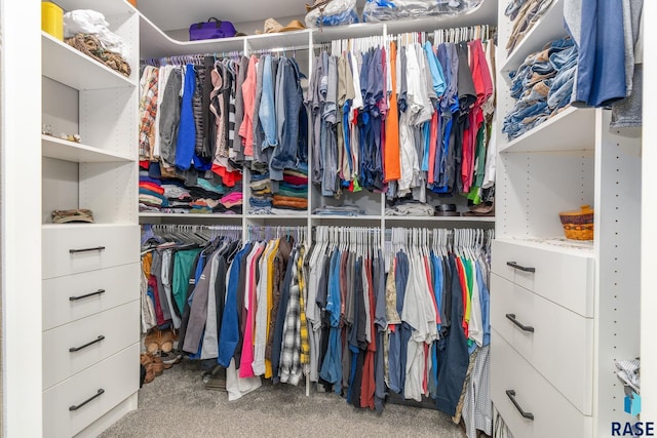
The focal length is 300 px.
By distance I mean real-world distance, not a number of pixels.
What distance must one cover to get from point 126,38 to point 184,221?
1.28 m

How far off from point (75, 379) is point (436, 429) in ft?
5.79

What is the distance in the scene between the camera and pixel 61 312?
126 centimetres

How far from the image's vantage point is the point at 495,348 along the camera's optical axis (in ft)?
4.58

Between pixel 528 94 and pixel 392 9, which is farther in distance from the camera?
pixel 392 9

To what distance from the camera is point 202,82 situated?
75.7 inches

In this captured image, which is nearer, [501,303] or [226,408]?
[501,303]

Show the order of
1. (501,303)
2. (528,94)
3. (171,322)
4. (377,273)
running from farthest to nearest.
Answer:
(171,322) > (377,273) > (501,303) > (528,94)

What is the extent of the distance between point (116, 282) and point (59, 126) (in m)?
0.94

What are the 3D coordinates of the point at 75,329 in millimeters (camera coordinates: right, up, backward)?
(-1132, -496, -1324)

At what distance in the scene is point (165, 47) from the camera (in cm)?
210

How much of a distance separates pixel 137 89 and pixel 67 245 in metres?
0.94

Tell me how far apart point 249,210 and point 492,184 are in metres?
1.44

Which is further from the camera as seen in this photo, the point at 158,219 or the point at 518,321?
the point at 158,219

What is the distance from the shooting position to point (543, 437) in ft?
3.18

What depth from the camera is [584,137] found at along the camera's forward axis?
1.10 meters

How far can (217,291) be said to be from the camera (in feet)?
5.74

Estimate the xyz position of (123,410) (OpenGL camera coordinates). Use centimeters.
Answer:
(-113, -106, -163)

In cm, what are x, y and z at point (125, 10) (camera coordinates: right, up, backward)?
(-113, 117, -166)

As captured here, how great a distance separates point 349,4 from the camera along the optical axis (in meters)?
1.72

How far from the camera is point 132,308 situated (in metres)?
1.66

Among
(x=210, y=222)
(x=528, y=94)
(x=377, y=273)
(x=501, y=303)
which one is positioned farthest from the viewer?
(x=210, y=222)

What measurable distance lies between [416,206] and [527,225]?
0.60 meters
